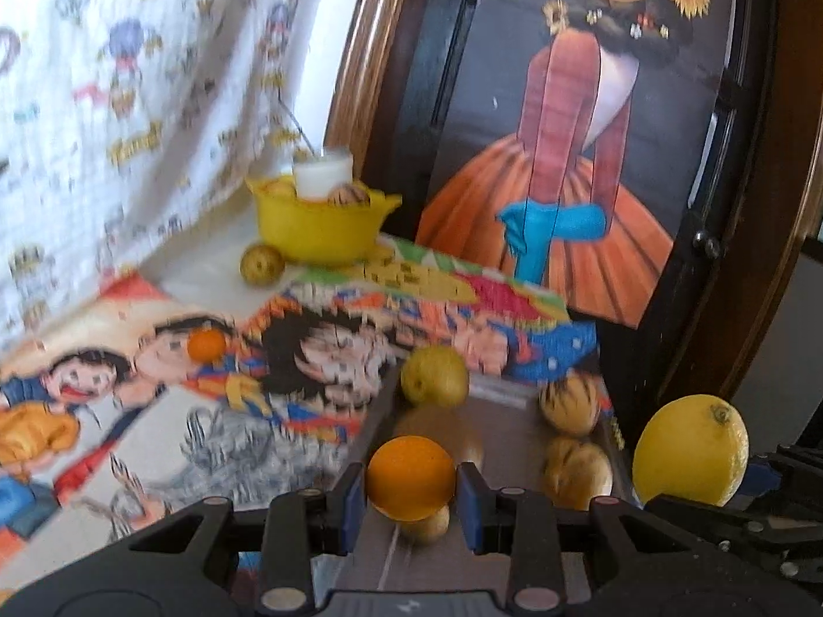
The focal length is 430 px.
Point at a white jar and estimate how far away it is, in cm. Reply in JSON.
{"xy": [323, 178], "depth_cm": 50.0}
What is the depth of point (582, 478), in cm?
24.7
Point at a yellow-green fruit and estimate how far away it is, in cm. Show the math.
Pixel: (435, 376)
Endpoints: (400, 376), (469, 376)
Apparent size = 469 - 400 = 69 px
Physical size: about 5.1 cm
Depth = focal length * physical size / apparent size = 430 * 5.1 / 69 = 31.8 cm
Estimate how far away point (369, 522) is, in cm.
23.3
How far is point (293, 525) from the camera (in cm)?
8.3
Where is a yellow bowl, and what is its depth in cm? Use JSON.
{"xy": [320, 227], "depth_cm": 50.3}
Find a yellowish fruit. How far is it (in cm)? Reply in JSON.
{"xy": [262, 265], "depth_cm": 44.7}
